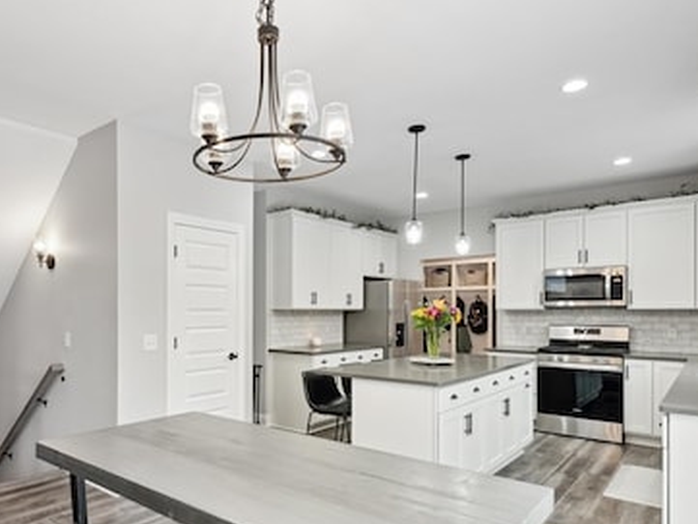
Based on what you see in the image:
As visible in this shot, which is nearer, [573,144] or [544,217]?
[573,144]

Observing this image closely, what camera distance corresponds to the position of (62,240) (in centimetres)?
416

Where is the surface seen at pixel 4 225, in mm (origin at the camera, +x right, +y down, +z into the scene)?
(-3094, -334, 4244)

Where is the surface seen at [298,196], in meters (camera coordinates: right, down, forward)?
(-0.68, -0.79, 6.55)

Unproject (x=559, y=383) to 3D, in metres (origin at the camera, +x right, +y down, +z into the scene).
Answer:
(2.23, 1.36, 6.01)

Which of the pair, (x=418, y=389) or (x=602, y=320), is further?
(x=602, y=320)

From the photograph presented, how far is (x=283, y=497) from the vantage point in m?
1.55

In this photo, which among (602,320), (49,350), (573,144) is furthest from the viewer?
(602,320)

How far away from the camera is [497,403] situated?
14.7 ft

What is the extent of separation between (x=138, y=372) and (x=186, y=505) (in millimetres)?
2504

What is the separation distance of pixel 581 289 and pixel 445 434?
3388 mm

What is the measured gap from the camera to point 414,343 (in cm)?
710

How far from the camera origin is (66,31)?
101 inches

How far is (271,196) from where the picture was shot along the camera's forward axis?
6253 mm

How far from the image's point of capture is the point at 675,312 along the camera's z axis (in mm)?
6199

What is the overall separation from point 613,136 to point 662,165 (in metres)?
1.37

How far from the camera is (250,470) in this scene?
5.85 ft

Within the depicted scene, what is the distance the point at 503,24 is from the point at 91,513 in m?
3.73

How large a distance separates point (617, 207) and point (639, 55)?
10.4 ft

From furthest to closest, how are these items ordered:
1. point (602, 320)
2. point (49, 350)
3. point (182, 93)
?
point (602, 320) → point (49, 350) → point (182, 93)

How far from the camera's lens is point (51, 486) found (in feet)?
11.1

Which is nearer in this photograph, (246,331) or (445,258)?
(246,331)

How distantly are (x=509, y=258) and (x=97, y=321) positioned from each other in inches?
192
